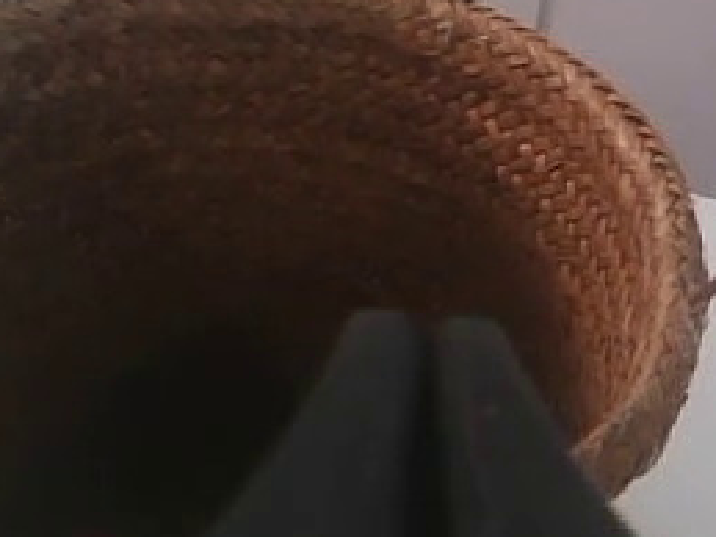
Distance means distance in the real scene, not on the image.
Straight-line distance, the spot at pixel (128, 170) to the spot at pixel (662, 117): 93.3 cm.
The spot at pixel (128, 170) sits 48.6 cm from the camera.
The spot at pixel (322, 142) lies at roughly 49.2 cm from the camera.
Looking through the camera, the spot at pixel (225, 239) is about 51.7 cm away.
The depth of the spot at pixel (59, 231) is 48.1 cm.
